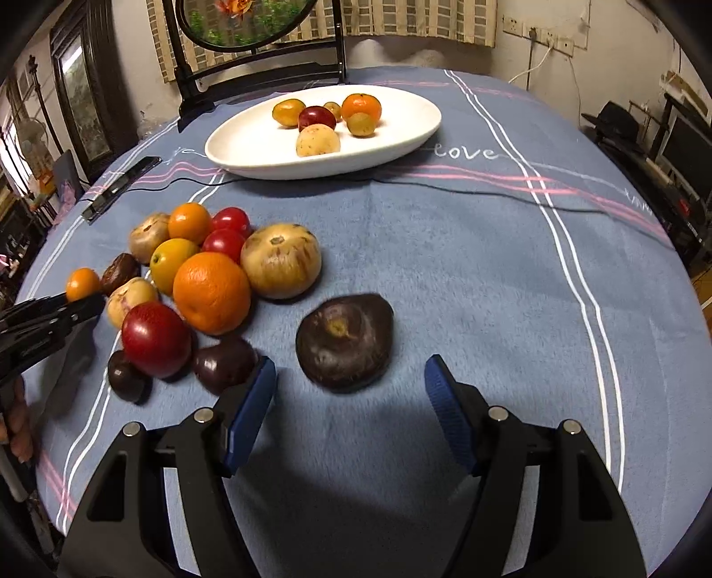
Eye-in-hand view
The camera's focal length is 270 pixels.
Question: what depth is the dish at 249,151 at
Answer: Approx. 26.1 cm.

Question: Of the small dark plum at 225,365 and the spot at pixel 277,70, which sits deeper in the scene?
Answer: The spot at pixel 277,70.

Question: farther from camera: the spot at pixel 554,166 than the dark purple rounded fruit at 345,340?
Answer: Yes.

